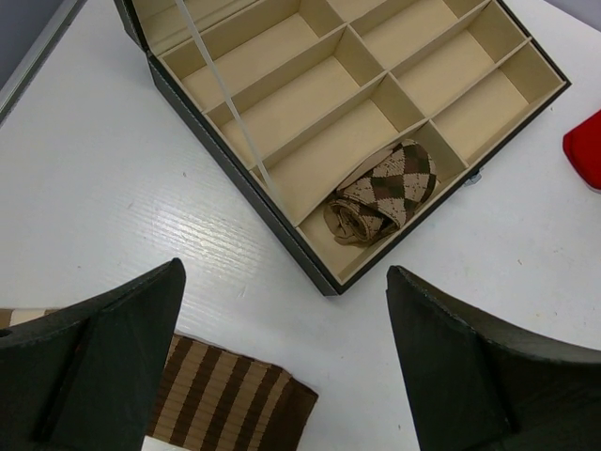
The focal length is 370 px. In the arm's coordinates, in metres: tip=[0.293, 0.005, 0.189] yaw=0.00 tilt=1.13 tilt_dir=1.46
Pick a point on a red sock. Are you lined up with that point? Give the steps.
Red sock: at (583, 141)
Where the gripper would land, going straight down: (246, 294)
Error right in the image ≈ 0.380 m
Error up in the image ≈ 0.181 m
Image right, in the arm's axes = (cos(yaw), sin(yaw)) = (cos(0.00), sin(0.00)) = (1.000, 0.000)
Image up, in the arm's axes = (-sin(yaw), cos(yaw)) = (0.000, 1.000)
Move = error right · image right + error up · image up = 0.380 · (1.000, 0.000) + 0.181 · (0.000, 1.000) = (0.380, 0.181) m
Goal = tip + move = (0.293, 0.005) + (0.380, 0.181) = (0.673, 0.186) m
Distance to move = √(0.380² + 0.181²) = 0.421 m
Lined up (within 0.02 m)? 0.421 ≥ 0.02, so no
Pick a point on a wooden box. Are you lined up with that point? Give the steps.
Wooden box: at (331, 80)
Where the gripper would land, going straight down: (246, 294)
Error right in the image ≈ 0.074 m
Error up in the image ≈ 0.212 m
Image right, in the arm's axes = (cos(yaw), sin(yaw)) = (cos(0.00), sin(0.00)) = (1.000, 0.000)
Image up, in the arm's axes = (-sin(yaw), cos(yaw)) = (0.000, 1.000)
Move = error right · image right + error up · image up = 0.074 · (1.000, 0.000) + 0.212 · (0.000, 1.000) = (0.074, 0.212) m
Goal = tip + move = (0.293, 0.005) + (0.074, 0.212) = (0.367, 0.217) m
Distance to move = √(0.074² + 0.212²) = 0.225 m
Lined up (within 0.02 m)? 0.225 ≥ 0.02, so no
